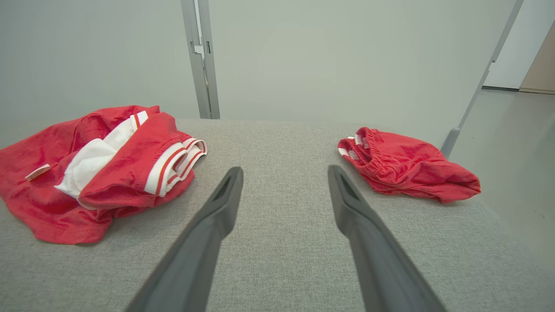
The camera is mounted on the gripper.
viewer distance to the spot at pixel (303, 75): 29.1 inches
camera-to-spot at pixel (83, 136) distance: 10.0 inches
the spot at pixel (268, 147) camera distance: 14.8 inches
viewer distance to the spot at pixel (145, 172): 8.1 inches
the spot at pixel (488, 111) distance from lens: 91.1 inches
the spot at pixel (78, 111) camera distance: 31.0 inches
